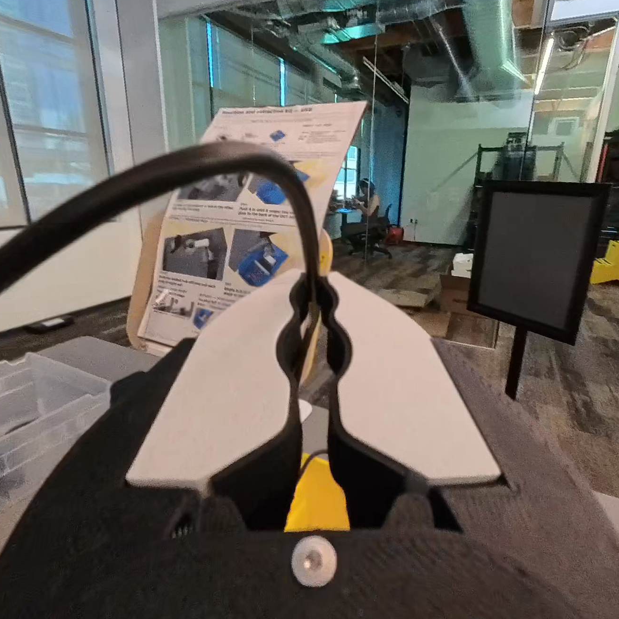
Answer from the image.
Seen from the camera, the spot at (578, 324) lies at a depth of 74cm.
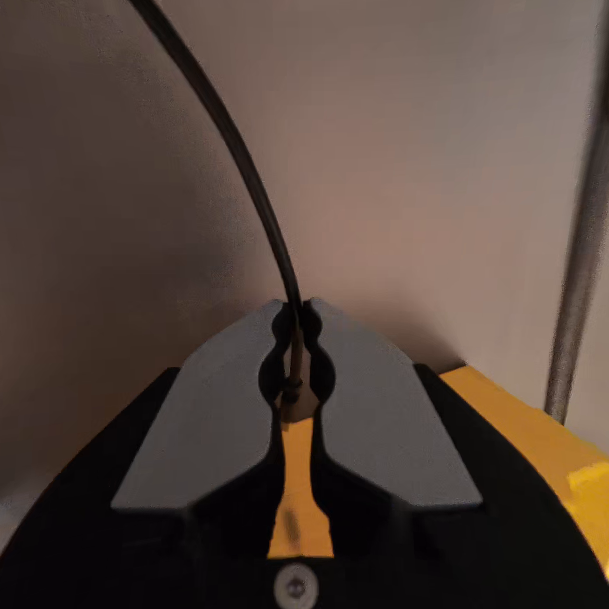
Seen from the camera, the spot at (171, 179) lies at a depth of 15cm.
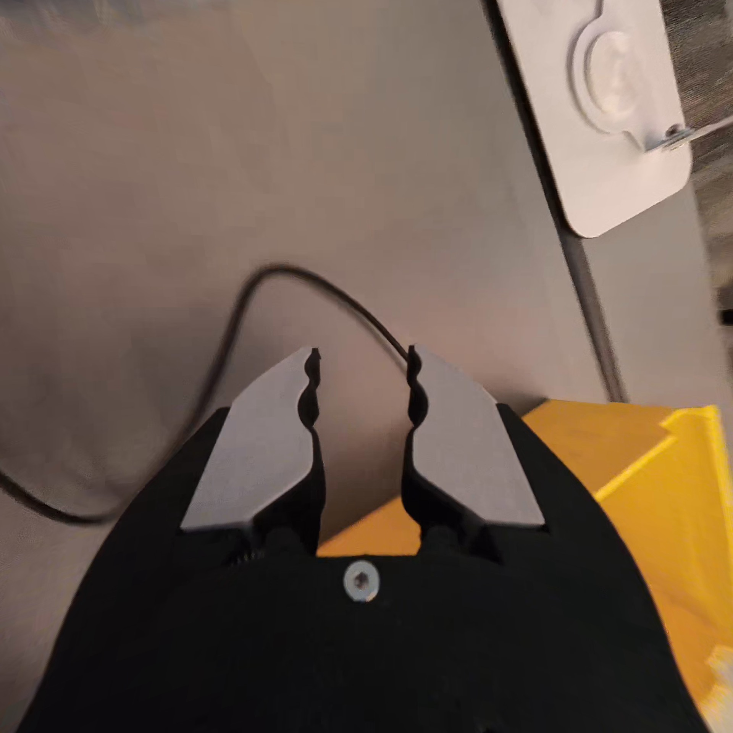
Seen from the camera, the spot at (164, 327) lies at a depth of 18cm.
